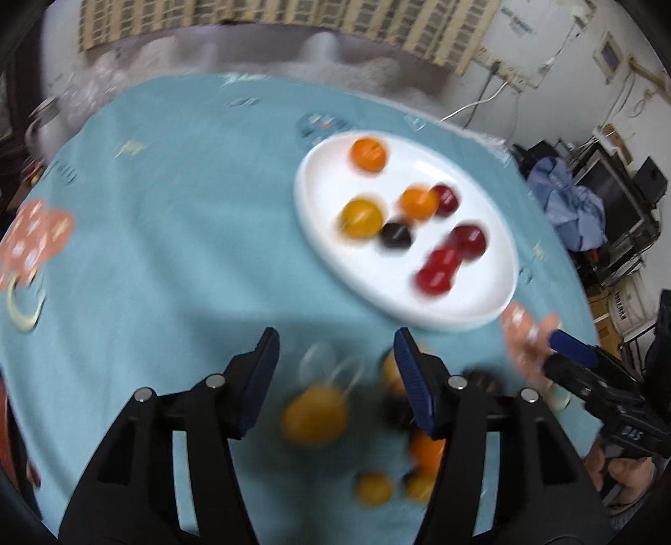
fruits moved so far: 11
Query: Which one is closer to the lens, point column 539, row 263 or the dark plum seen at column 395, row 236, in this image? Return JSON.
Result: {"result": "dark plum seen at column 395, row 236"}
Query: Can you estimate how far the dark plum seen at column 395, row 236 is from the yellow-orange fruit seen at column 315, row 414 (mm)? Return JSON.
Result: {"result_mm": 154}
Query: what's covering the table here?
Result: A blue patterned tablecloth
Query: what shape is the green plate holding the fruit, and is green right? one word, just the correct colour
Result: White
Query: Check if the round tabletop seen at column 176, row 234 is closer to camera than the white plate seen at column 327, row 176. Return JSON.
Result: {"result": true}
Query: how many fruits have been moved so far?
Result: 11 fruits have been moved so far.
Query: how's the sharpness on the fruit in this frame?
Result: Soft, a bit blurry
